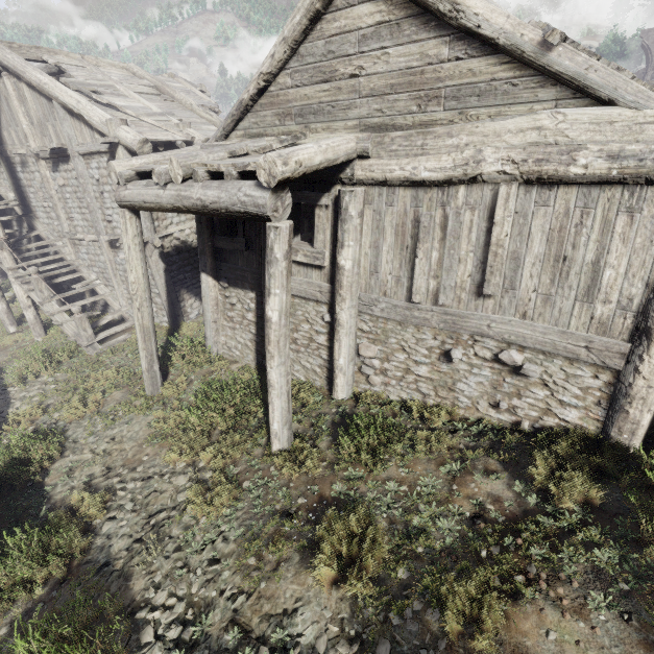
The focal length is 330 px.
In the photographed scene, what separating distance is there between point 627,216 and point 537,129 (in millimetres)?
1619

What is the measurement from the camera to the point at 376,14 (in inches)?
201

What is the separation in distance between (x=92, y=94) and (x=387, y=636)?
15001 mm

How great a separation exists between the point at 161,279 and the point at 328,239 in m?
7.51

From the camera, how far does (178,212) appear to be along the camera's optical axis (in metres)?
6.32

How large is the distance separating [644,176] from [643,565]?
4401mm

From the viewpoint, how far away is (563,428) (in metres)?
5.48

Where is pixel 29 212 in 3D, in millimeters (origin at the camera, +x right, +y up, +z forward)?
(-12389, 4777, 13892)

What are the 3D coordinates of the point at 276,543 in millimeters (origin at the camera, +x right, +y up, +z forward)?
(-702, -3049, 4690)

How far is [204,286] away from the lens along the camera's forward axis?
31.4 feet

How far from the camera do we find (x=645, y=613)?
10.4 feet

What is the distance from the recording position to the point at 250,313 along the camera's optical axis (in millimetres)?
9177

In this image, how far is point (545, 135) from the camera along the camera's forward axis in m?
4.50

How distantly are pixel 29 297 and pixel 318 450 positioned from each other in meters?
13.4

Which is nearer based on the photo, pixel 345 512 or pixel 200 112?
pixel 345 512

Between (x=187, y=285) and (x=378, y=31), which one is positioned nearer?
(x=378, y=31)

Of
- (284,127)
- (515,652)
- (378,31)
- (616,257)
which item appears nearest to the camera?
(515,652)

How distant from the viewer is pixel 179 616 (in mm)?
4260

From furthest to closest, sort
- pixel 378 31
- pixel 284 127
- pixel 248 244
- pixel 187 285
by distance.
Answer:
pixel 187 285 → pixel 248 244 → pixel 284 127 → pixel 378 31

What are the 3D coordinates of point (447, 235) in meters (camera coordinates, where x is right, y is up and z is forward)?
(2.01, 1.53, 5.56)

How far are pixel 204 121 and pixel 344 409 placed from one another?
512 inches

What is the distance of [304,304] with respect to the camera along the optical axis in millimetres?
7936
